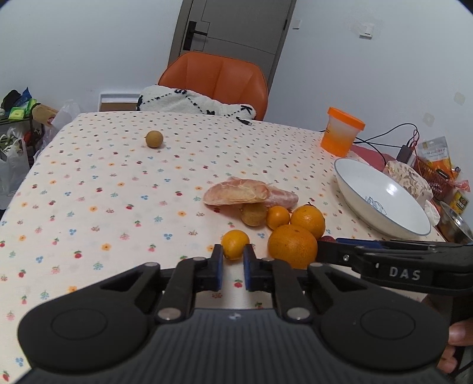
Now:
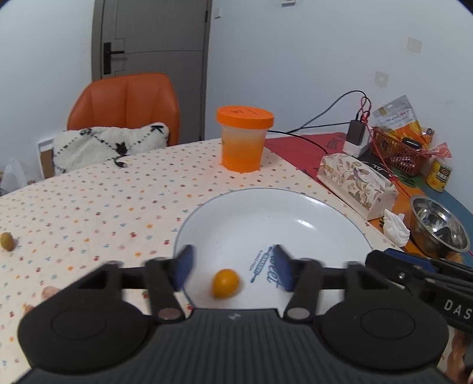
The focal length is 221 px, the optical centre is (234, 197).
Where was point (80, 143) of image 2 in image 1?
[173, 100]
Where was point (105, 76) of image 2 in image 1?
[186, 51]
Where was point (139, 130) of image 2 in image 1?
[228, 105]
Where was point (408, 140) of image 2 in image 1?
[440, 171]
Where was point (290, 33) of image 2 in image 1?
[361, 62]
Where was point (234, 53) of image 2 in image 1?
[306, 64]
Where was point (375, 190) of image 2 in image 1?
[421, 187]
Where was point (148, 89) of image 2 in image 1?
[241, 74]
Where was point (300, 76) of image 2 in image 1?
[363, 100]
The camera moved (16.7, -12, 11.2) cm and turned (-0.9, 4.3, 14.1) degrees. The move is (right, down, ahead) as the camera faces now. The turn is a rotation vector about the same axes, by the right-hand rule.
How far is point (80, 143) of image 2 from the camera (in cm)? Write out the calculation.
Same point in image 1: (173, 100)
Lens distortion: too large to triangulate
Depth: about 61.7 cm
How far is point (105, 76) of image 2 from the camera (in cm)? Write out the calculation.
Same point in image 1: (186, 51)
Lens distortion: too large to triangulate
Depth: about 114.7 cm
